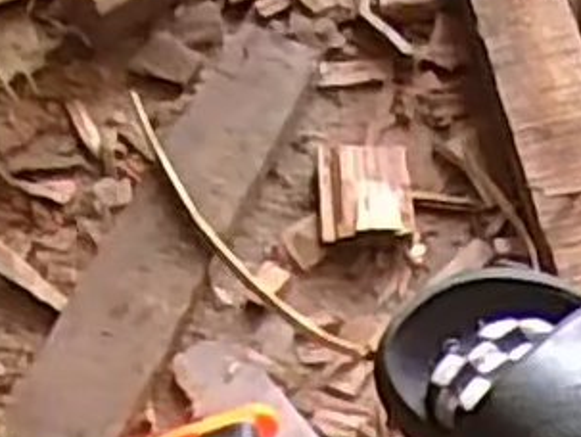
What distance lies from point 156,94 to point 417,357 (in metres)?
0.319

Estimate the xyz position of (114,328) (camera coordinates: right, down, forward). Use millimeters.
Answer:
(-101, 63, 774)

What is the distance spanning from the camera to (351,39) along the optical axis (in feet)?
2.964

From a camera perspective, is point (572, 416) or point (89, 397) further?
point (89, 397)

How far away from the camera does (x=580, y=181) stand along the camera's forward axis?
79.7cm

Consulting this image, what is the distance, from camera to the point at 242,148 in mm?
835

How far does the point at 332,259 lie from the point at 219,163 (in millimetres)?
94

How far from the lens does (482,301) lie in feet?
2.201

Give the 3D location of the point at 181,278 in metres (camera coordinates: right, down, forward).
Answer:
(-0.064, 0.035, 0.784)

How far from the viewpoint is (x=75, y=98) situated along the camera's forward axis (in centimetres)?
89.1

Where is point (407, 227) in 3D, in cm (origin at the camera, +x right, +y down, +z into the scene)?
(7.3, 0.5, 82.4)

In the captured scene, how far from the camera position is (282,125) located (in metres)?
0.856

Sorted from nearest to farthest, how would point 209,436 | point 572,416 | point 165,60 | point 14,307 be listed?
1. point 572,416
2. point 209,436
3. point 14,307
4. point 165,60

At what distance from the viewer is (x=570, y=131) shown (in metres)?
0.817

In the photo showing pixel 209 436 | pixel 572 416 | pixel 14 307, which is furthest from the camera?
pixel 14 307

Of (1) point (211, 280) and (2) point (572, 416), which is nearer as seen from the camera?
(2) point (572, 416)

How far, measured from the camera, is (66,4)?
910mm

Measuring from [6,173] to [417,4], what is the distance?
0.986 ft

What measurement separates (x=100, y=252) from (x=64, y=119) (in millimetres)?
129

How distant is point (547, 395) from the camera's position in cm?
61.8

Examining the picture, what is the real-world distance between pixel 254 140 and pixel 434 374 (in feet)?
0.794

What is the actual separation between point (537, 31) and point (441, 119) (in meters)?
0.085

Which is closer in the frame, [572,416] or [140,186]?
[572,416]
